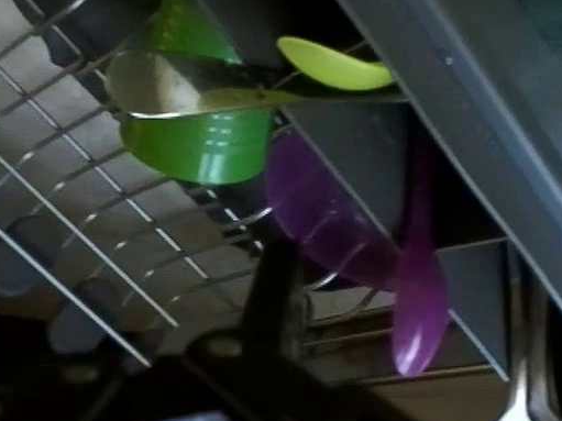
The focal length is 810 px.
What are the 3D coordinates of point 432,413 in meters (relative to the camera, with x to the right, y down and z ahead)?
(0.121, 0.161, 0.636)

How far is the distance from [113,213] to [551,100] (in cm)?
35.3

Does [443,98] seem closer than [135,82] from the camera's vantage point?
Yes

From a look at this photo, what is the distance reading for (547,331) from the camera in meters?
0.347

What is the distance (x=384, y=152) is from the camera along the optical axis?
1.062ft

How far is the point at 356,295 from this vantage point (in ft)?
1.840

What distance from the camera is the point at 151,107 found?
0.990 feet

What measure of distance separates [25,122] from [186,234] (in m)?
0.130

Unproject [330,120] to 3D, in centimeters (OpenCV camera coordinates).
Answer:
(1.9, -3.5, 30.6)

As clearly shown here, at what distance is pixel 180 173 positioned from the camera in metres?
0.383

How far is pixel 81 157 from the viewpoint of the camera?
0.565 meters

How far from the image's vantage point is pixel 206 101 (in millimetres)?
294

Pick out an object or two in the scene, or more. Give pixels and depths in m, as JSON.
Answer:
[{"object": "silver spoon", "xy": [165, 86], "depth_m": 0.299}]

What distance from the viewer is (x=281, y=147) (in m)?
0.440

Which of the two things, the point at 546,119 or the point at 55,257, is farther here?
the point at 55,257

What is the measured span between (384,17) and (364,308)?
13.06 inches

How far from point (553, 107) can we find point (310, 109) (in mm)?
102
